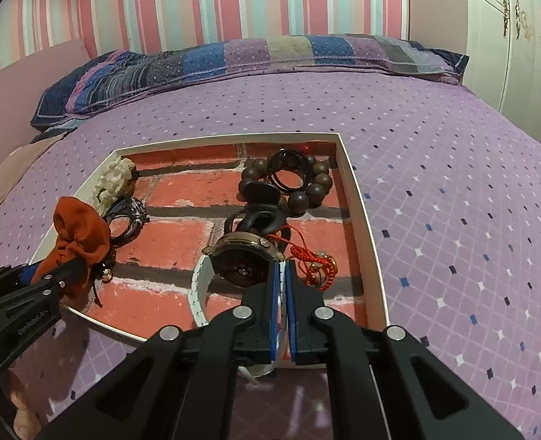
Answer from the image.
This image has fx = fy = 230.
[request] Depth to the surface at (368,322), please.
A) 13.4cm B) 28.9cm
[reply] A)
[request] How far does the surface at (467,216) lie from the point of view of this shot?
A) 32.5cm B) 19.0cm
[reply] B)
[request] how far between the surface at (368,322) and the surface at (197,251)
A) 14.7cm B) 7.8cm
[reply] A)
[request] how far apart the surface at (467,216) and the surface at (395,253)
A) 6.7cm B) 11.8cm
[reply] B)
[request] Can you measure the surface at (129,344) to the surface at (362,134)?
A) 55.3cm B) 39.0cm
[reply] B)
